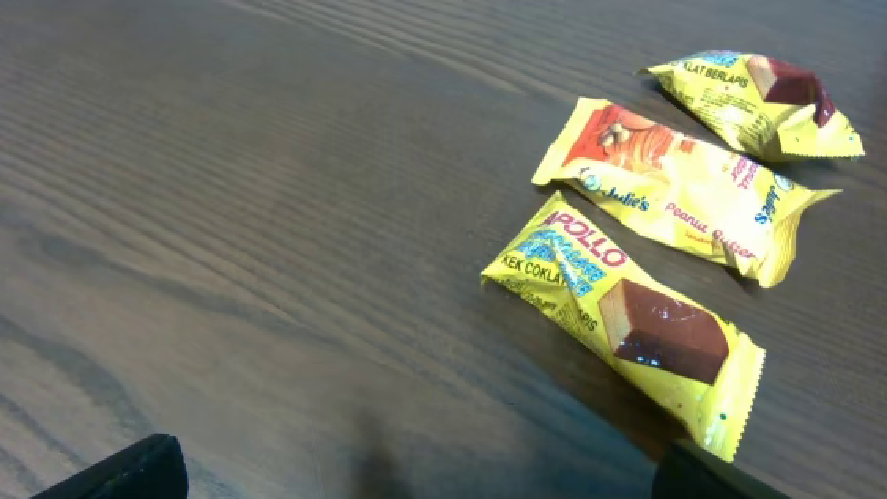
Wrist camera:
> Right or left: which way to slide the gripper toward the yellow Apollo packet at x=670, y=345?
Right
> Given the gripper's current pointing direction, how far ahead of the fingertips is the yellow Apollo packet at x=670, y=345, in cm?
8.4 cm
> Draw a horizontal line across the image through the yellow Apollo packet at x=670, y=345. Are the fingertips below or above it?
Below
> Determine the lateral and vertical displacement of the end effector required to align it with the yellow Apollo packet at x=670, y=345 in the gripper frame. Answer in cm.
9.2 cm right, 2.8 cm down
